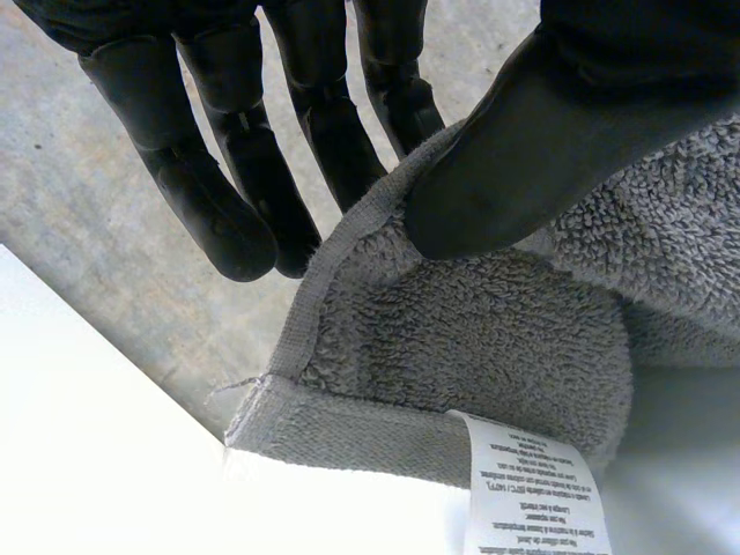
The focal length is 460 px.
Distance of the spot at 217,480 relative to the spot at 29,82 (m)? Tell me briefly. About 0.563m, straight-line.
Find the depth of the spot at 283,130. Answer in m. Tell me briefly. Roughly 0.633m from the viewpoint.
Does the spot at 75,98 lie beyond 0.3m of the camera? yep
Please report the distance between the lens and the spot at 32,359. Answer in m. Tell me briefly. 0.551m from the camera.
